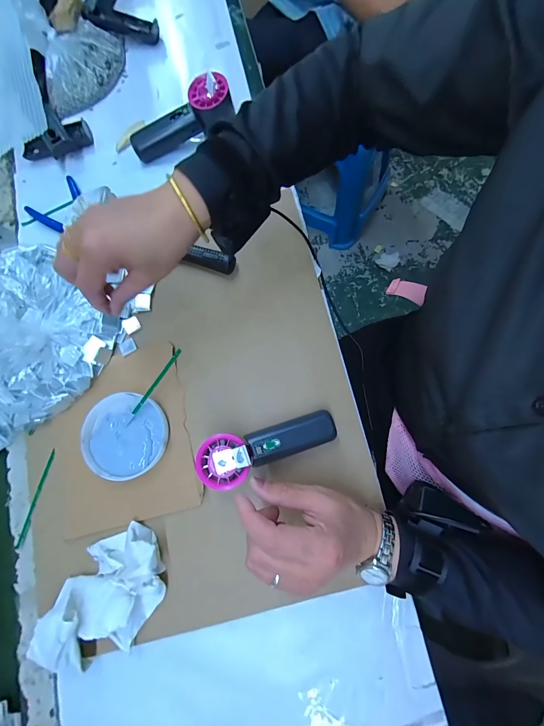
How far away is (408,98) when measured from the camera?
23.2cm

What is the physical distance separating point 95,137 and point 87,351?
344 mm

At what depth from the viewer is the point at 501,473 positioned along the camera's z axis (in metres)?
0.211

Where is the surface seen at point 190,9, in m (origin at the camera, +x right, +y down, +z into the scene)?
(-0.144, -0.625, 0.526)

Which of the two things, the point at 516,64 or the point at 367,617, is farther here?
the point at 367,617

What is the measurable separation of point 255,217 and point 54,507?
41.3 cm

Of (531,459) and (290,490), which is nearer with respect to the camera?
(531,459)

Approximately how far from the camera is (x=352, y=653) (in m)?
0.322

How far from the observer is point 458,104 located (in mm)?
216

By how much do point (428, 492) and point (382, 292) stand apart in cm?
96.4

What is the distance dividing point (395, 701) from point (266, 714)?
13.6 cm

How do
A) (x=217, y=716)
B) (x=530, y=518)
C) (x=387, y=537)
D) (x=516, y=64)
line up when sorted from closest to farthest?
1. (x=516, y=64)
2. (x=530, y=518)
3. (x=387, y=537)
4. (x=217, y=716)

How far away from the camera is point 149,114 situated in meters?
0.460

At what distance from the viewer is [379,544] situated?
280mm

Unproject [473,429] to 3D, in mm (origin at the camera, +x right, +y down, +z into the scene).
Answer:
(155, 51, 228)

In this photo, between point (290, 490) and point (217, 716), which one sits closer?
point (290, 490)

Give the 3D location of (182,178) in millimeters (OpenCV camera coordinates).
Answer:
(-77, -158, 255)

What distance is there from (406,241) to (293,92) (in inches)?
42.90

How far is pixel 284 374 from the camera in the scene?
0.400 metres

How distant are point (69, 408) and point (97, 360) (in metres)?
0.070

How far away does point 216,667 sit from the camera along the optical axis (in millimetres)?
328

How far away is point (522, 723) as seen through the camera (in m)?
0.458

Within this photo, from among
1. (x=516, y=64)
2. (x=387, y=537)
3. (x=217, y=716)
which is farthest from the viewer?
(x=217, y=716)
